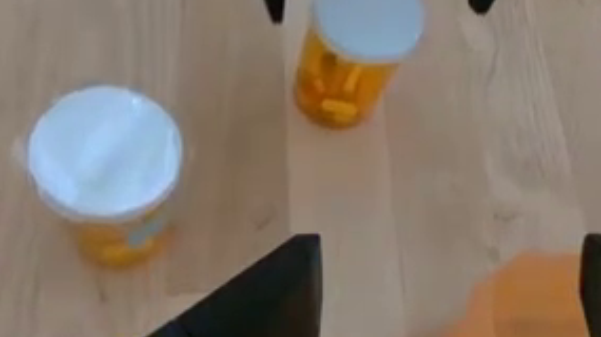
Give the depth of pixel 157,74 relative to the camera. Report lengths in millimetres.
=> 307 millimetres
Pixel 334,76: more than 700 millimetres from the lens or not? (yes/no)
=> no
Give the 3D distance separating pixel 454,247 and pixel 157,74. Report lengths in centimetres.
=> 15.1 centimetres
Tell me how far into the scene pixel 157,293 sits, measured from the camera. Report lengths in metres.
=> 0.269 metres
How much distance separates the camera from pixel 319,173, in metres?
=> 0.300 metres
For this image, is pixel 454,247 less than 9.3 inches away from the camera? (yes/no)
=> no
